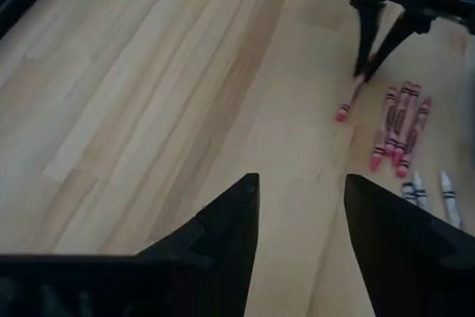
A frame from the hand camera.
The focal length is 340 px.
**Would the grey-white crayon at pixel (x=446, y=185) get closer to the centre if the camera's view shifted left?**
No

**With 12 o'clock as straight ahead, which is closer to the direction of the grey-white crayon for a viewer at the camera looking where it looks: 9 o'clock or 3 o'clock?**
3 o'clock

